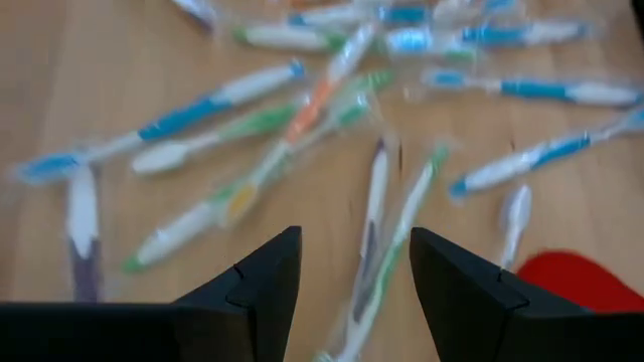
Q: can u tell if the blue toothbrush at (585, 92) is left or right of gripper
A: Right.
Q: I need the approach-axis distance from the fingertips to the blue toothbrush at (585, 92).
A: ~16.9 cm.
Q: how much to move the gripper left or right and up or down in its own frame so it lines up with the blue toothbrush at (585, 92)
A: 19.5 cm right, 3.7 cm up.
